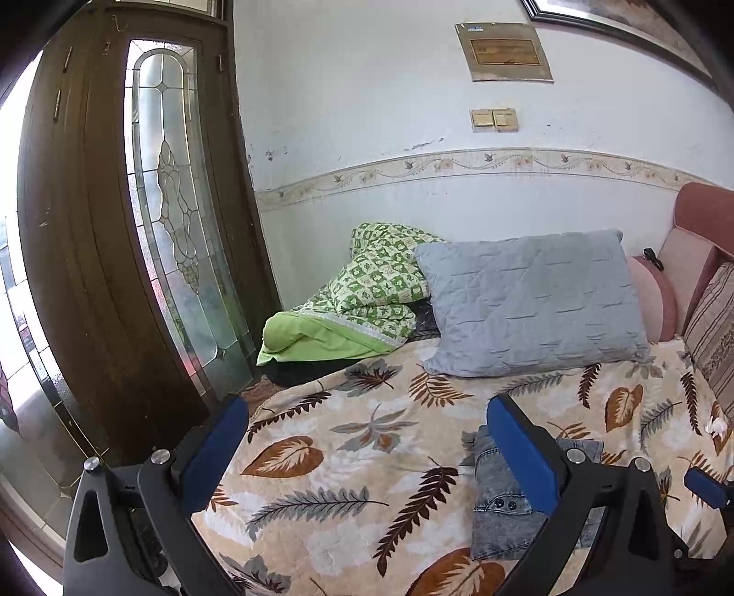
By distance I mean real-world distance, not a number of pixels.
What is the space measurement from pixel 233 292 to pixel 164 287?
331 mm

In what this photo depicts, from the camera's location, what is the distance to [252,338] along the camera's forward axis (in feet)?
3.866

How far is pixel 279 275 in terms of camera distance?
1.368 meters

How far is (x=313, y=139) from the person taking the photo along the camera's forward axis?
3.324 ft

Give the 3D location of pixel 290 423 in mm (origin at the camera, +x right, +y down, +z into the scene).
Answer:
(-169, 243, 585)

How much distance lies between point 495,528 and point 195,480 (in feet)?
1.245

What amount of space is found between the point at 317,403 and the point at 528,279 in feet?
2.021

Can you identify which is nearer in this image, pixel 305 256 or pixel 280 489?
pixel 280 489

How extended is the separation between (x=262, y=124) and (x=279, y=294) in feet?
2.831

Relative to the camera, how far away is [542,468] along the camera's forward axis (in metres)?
0.062

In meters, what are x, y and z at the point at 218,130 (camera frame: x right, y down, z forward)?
(-0.626, -0.785, 0.885)

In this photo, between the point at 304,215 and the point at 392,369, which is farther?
the point at 304,215

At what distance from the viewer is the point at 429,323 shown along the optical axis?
84.6 cm

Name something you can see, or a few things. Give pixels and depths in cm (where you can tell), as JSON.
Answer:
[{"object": "glass panel", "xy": [175, 220]}, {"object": "pants", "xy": [500, 500], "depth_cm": 29.4}, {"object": "bedspread", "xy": [321, 459], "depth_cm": 48.7}]

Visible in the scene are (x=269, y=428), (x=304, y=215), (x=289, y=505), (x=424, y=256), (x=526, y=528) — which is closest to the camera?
(x=526, y=528)

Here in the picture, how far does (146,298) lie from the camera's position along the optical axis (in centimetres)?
69.7

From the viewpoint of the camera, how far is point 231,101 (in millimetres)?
903

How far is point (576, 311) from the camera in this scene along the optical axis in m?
0.565
